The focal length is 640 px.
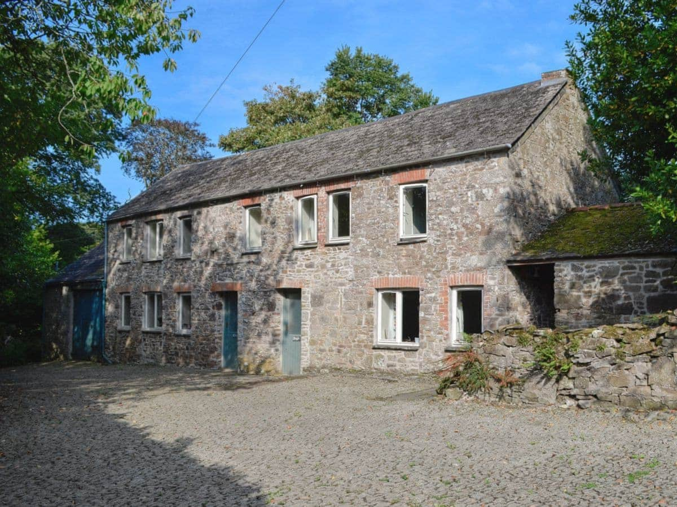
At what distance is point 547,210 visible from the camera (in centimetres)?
1580

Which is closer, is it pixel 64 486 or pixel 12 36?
pixel 64 486

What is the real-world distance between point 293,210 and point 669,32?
10.8 meters

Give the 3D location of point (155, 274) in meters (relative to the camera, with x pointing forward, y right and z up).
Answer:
(22.66, -6.49, -0.75)

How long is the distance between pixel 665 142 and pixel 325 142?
1174 cm

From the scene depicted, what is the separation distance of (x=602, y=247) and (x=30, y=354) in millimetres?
25013

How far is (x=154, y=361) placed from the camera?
73.4 ft

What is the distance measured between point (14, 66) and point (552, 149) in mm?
12369

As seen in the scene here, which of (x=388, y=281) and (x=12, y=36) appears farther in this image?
(x=388, y=281)

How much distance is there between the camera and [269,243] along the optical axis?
18781mm

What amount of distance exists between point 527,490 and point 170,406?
7.93m

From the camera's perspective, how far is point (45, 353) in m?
28.5

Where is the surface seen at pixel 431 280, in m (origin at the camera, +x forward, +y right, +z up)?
(15.12, 2.20, -0.64)

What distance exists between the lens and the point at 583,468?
6.91 m

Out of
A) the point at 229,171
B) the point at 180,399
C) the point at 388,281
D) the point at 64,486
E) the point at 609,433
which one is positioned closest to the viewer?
the point at 64,486

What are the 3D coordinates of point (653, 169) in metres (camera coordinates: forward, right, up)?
(10.13, 5.00, 1.33)

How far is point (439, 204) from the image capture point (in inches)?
599

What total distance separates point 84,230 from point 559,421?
41.3 metres

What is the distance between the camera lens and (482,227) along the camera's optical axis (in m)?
14.5

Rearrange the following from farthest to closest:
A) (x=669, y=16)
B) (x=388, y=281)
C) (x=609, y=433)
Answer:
1. (x=388, y=281)
2. (x=669, y=16)
3. (x=609, y=433)

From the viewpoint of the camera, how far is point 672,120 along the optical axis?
10383 millimetres

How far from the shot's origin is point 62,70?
11852 mm
